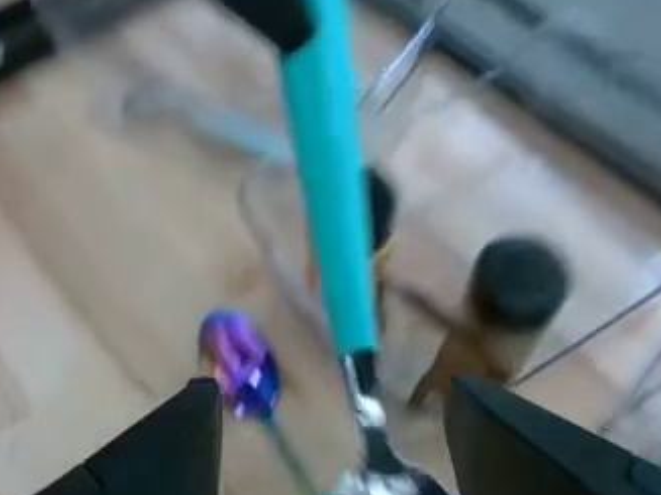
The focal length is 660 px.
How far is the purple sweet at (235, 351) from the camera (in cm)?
38.8
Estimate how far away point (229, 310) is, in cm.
42.8
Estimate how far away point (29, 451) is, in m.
0.386
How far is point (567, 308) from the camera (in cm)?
41.7
